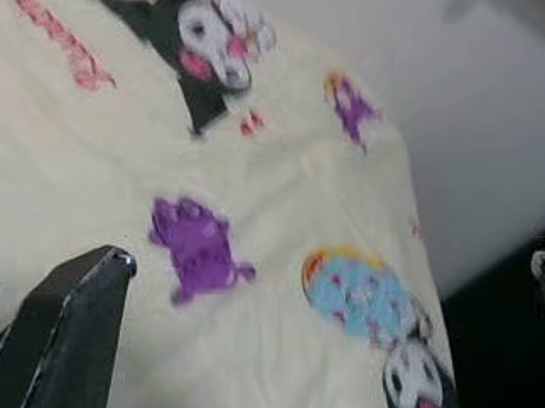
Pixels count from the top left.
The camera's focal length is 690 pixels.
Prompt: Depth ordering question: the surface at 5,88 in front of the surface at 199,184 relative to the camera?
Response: Yep

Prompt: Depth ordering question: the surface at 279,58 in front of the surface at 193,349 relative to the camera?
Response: Nope

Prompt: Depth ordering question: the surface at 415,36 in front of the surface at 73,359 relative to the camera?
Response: Nope

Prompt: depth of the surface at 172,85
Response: 68.2 centimetres or so.

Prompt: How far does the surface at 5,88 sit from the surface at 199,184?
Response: It's about 17.9 centimetres.

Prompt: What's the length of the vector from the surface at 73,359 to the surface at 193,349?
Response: Looks like 41.5 centimetres.

